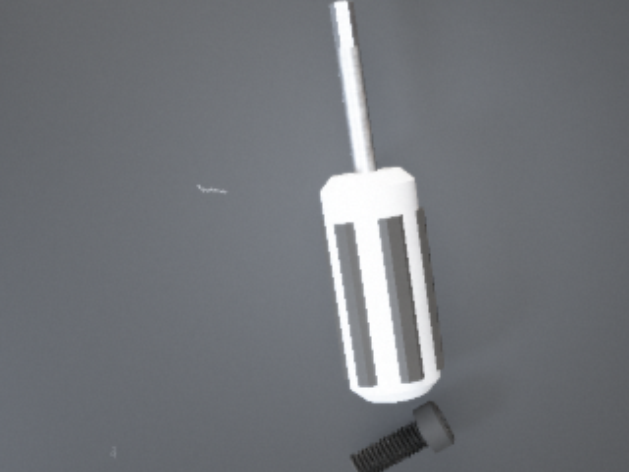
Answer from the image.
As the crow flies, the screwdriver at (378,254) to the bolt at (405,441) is 5.1 centimetres.
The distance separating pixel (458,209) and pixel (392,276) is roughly 3.2 centimetres.
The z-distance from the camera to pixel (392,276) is 20.9 centimetres.
